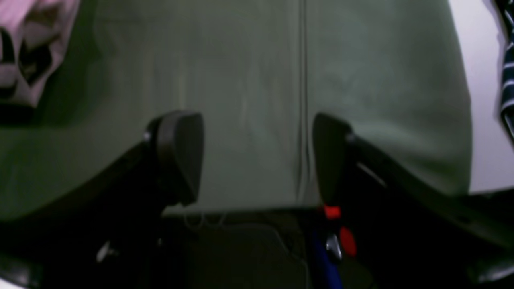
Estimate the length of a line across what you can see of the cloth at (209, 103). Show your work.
Physical size ≈ 42.9 cm
Edge pixels: (36, 110), (467, 93)
Size in the image = √((467 − 36)² + (110 − 93)²) = 431 px
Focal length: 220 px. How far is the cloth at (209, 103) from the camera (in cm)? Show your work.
Depth = focal length × physical size / size in the image = 220 × 42.9 / 431 = 21.9 cm
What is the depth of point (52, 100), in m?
0.182
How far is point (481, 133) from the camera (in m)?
0.247
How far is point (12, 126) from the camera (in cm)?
17.5
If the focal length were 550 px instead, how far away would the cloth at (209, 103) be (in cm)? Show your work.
Depth = focal length × physical size / size in the image = 550 × 42.9 / 431 = 54.7 cm
